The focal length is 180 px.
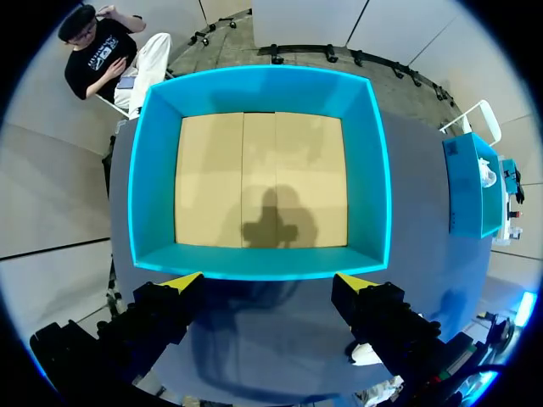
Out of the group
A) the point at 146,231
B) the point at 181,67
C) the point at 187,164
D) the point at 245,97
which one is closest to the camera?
the point at 146,231

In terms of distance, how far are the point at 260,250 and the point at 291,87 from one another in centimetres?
29.6

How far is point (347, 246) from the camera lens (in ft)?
1.107

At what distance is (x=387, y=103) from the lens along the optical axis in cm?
111.1

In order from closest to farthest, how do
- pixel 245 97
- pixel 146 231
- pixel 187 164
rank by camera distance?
1. pixel 146 231
2. pixel 245 97
3. pixel 187 164

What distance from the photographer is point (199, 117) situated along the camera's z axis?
338 millimetres

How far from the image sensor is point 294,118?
0.340 metres

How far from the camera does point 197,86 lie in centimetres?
23.8

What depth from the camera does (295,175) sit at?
1.118ft

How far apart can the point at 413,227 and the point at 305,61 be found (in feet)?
4.957

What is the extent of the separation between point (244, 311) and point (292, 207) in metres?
0.249

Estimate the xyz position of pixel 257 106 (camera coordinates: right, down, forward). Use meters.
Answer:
(-0.025, -0.203, 0.319)

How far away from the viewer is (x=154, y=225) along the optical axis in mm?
265

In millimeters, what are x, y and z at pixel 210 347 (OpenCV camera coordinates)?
(-154, 363, 343)

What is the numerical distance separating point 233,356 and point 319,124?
60.3 cm

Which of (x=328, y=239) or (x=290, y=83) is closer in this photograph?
(x=290, y=83)

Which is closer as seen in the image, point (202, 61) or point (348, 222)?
point (348, 222)

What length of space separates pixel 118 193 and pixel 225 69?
1.307ft

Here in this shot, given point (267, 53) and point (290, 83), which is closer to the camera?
point (290, 83)

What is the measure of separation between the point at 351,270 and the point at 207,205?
27.9 cm

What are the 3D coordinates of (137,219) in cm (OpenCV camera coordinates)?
(-19.9, 1.7, 21.5)

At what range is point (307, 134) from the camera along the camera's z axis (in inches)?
13.41

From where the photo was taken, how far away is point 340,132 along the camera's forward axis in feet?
1.118
